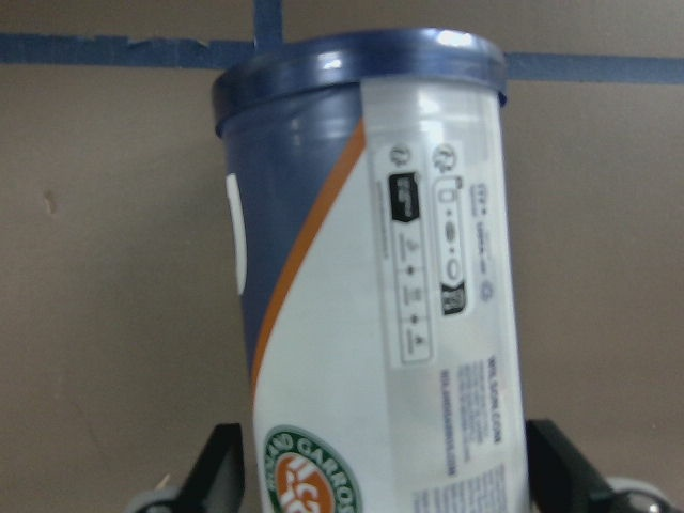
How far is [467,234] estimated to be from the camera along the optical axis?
0.103 m

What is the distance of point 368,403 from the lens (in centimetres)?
10.3

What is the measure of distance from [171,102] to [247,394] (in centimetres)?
10.3

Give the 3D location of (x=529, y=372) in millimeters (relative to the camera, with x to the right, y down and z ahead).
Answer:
(69, 43, 185)

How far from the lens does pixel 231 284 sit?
0.171 metres

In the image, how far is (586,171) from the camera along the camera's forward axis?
0.184m

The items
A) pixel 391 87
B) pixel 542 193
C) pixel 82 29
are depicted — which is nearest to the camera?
pixel 391 87

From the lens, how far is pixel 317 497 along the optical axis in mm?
109

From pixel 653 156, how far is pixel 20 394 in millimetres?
241

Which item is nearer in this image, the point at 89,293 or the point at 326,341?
the point at 326,341

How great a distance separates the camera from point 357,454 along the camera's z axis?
0.104 m

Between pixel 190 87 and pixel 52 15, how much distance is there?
4.9cm

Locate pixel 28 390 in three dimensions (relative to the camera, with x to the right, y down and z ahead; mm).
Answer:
(-105, 44, 165)

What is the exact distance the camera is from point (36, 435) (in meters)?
0.166

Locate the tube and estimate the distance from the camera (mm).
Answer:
(374,268), 100 mm

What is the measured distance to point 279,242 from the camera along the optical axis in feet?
0.341

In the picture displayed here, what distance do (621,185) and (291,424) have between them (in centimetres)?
15.3

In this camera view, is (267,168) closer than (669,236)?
Yes
